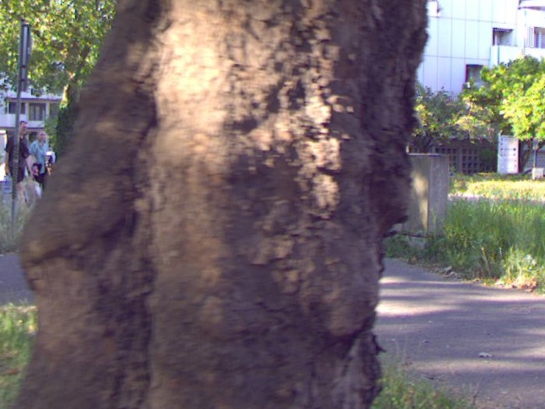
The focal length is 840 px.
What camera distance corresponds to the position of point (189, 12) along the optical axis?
2.42m

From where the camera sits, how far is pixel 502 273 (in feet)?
34.0

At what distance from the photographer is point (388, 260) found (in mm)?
11186

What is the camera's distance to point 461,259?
11.0 m

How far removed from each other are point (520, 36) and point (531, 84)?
32.2 ft

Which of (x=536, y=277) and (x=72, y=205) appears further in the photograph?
(x=536, y=277)

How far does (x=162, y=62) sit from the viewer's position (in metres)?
2.47

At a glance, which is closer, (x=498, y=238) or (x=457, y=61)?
(x=498, y=238)

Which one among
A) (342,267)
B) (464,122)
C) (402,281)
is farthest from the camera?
(464,122)

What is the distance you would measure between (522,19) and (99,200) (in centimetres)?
6588

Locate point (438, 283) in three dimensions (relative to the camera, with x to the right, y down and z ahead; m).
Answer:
(1.83, 0.84, 9.58)

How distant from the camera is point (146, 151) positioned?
2451 mm

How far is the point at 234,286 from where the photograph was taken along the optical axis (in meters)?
8.52

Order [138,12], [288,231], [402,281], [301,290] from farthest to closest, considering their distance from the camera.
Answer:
1. [288,231]
2. [402,281]
3. [301,290]
4. [138,12]

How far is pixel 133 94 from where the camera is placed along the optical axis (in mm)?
2499

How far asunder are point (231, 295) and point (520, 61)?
55.1m

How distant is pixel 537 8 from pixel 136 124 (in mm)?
66231

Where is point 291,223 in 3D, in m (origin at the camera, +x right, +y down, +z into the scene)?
(0.33, 0.33, 15.44)

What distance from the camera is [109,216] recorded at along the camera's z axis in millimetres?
2419

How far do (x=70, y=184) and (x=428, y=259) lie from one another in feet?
30.2

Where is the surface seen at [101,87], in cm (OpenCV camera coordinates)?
(-52, -34, 249)

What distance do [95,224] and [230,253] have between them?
8555 millimetres

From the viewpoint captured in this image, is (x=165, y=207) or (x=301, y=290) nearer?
(x=165, y=207)
